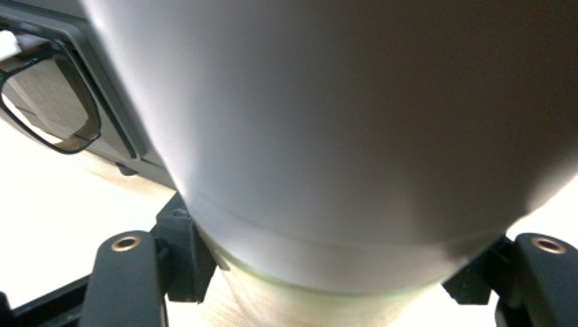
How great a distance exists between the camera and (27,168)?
0.221 metres

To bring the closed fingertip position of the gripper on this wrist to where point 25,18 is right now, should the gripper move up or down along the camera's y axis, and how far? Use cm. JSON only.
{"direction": "up", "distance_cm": 7.1}

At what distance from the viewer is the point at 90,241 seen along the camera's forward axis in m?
0.180

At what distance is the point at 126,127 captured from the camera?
159 mm

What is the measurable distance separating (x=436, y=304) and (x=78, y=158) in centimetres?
26.3

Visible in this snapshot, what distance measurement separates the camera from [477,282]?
0.075 m

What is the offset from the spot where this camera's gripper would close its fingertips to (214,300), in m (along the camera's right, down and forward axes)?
(-0.048, 0.065, 0.045)

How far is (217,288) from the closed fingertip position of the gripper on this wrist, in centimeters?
9.1

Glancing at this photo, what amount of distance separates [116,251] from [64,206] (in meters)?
0.177

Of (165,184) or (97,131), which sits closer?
(97,131)

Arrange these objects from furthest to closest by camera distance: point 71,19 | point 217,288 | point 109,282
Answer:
1. point 217,288
2. point 71,19
3. point 109,282

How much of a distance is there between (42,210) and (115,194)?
0.045 m

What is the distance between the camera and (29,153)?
0.231 m

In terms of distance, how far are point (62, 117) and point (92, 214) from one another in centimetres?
6.4

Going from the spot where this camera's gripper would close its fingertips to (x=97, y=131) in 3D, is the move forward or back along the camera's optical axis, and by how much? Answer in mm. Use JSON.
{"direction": "forward", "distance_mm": 60}

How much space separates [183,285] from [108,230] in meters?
0.143

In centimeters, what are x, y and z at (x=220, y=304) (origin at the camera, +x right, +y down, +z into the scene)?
(-3.6, 7.4, 15.6)

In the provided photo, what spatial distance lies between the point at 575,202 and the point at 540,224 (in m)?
0.038

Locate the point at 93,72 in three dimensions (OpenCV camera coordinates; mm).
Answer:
(-88, -42, 133)

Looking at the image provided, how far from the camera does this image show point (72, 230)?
185mm

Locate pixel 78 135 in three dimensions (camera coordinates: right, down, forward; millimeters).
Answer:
(-125, -17, 175)

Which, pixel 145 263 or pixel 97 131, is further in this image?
pixel 97 131

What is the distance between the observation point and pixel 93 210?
0.196 meters

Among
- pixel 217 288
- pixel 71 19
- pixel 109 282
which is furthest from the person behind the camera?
pixel 217 288

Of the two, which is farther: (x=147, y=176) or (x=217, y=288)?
(x=147, y=176)

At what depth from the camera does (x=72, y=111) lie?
0.166 m

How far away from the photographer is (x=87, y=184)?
21.0 cm
